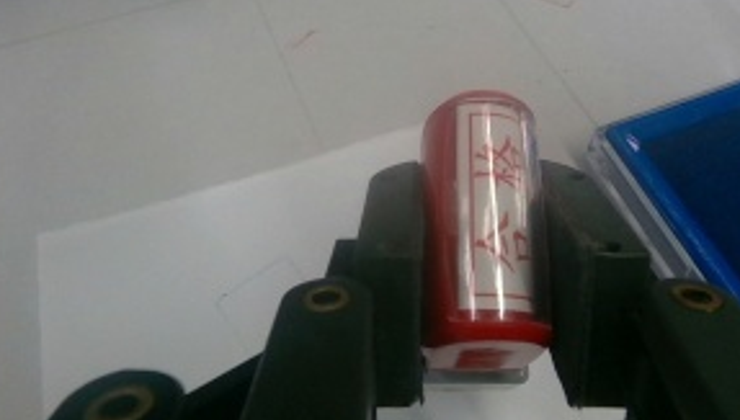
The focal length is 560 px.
1. Next: the point at (434, 179) or the point at (599, 297), which is closer to the camera? Format: JSON
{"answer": "point at (599, 297)"}
2. Does the point at (321, 42) or the point at (127, 233) sit farther from the camera? Format: JSON
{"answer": "point at (321, 42)"}
3. Can you tell how far the point at (547, 338) is from the camera (meters)? Format: JSON
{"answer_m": 0.084}
4. Next: the point at (81, 117) or the point at (225, 233), which is closer to the camera? Format: JSON
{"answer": "point at (225, 233)"}
5. Let me check the distance from the point at (434, 179) to the point at (127, 233). Use meters. Format: JSON
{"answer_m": 0.116}
6. If I drew a straight line from the point at (225, 233) to the point at (321, 42), how long would it be (meters)? Format: JSON
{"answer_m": 0.085}
